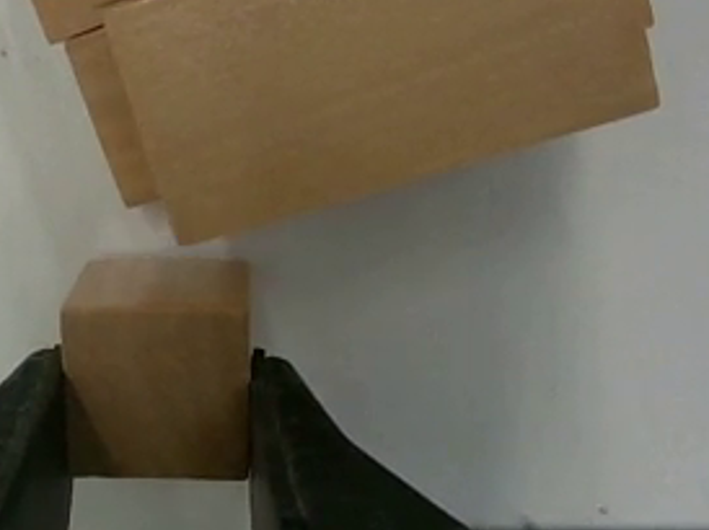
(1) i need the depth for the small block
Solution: 134mm
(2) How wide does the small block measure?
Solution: 25mm
